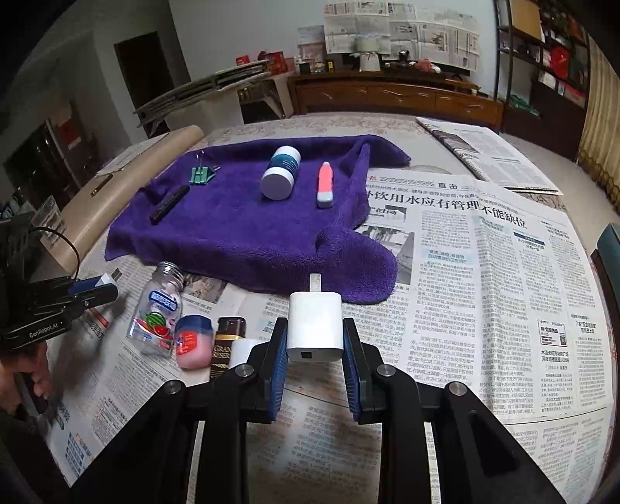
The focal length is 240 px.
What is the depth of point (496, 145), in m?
0.320
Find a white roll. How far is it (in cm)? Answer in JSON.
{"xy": [242, 347], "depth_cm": 13.3}
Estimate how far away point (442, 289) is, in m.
0.165
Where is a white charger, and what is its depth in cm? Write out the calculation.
Position in the image: (315, 312)
Opposite edges: (288, 317), (342, 317)
Apparent span = 342 - 288 = 54 px
True span: about 2.5 cm
Distance = focal length * true span / apparent span = 240 * 2.5 / 54 = 11.1 cm
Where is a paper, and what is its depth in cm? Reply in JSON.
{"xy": [483, 151], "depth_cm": 29.9}
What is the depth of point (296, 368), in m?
0.147
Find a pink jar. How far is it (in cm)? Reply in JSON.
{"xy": [192, 329], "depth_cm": 15.1}
